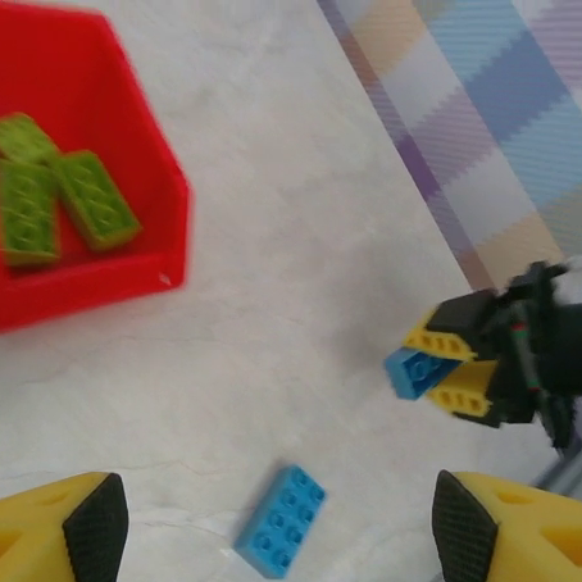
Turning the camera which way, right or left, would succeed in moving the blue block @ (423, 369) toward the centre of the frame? Right
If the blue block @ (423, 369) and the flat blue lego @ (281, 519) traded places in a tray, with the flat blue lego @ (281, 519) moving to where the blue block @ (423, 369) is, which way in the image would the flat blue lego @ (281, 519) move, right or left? Right
